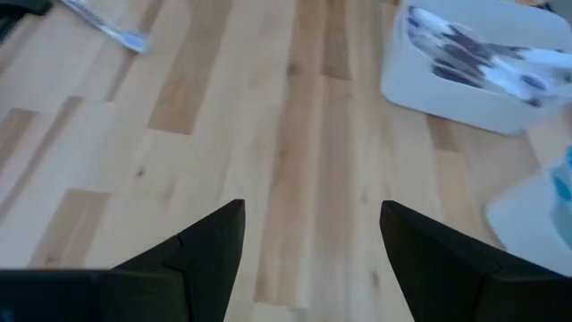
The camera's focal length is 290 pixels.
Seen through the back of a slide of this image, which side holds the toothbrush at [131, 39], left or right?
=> Right.
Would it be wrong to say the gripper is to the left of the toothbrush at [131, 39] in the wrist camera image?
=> Yes.
